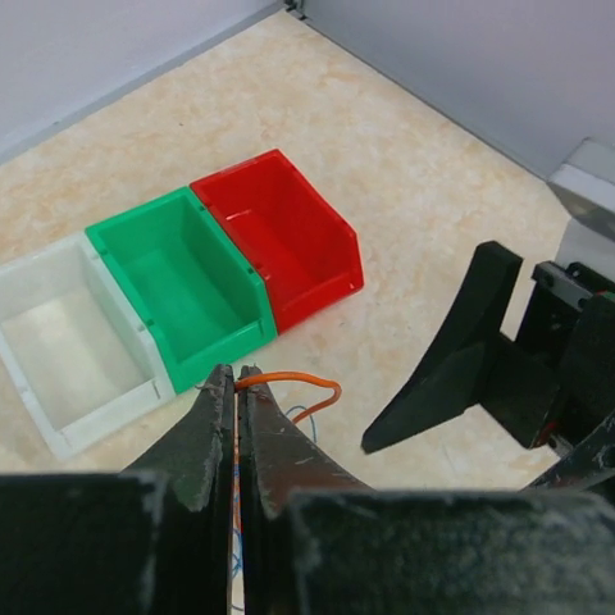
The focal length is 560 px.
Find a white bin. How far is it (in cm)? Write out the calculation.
Pixel: (71, 338)
Edge pixels: (29, 256), (118, 428)
Span in the image = √((118 − 29)² + (428 − 256)²) = 194 px
Physical span ≈ 18.3 cm
Distance from the camera = focal length × physical span ÷ span in the image = 560 × 18.3 ÷ 194 = 52.8 cm
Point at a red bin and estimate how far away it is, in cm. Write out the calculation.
Pixel: (290, 233)
Edge pixels: (244, 161), (330, 304)
Span in the image = √((330 − 244)² + (304 − 161)²) = 167 px
Physical span ≈ 18.3 cm
Distance from the camera = focal length × physical span ÷ span in the image = 560 × 18.3 ÷ 167 = 61.4 cm
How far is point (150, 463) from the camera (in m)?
0.082
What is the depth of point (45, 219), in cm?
64.2
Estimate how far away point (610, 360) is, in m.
0.230
